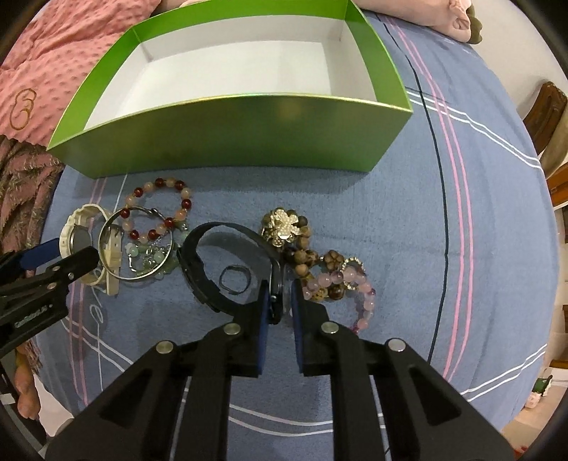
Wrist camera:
- the spot at (438, 332) or the spot at (143, 113) farther away: the spot at (438, 332)
- depth to the spot at (188, 322): 136 mm
- the spot at (170, 266) camera range: 143 mm
- the spot at (250, 263) depth (from camera): 144 mm
- spatial distance the spot at (250, 263) to the spot at (170, 266): 59 mm
